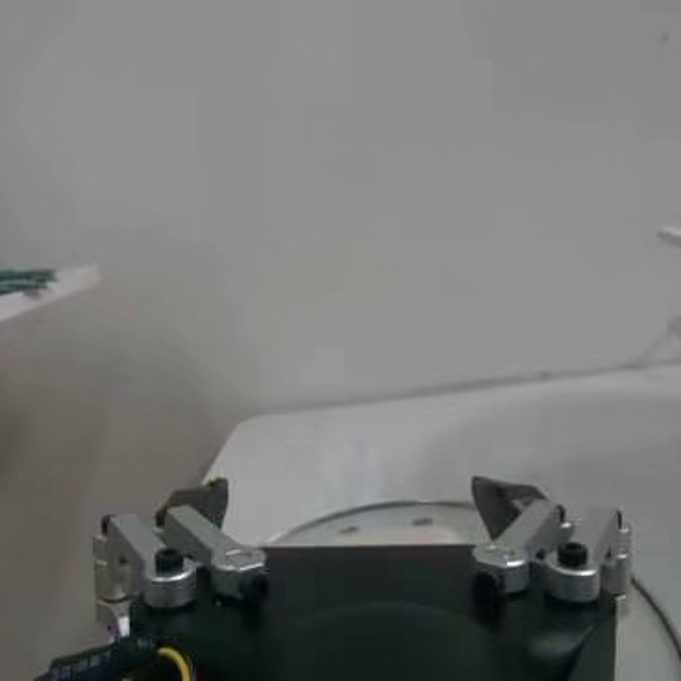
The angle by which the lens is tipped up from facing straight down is 74 deg.
